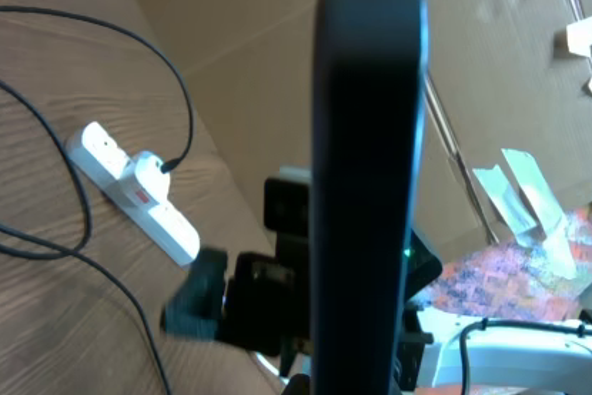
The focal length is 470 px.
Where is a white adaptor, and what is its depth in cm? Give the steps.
Position in the image: (130, 178)
Edges: (122, 208), (159, 171)
Span in pixels = √((159 - 122)² + (208 - 171)²) = 52 px
Actual span ≈ 6.0 cm
Distance = focal length × actual span / span in pixels = 470 × 6.0 / 52 = 54.2 cm
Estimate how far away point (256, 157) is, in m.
0.969
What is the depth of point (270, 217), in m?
0.315
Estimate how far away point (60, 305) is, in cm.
38.7
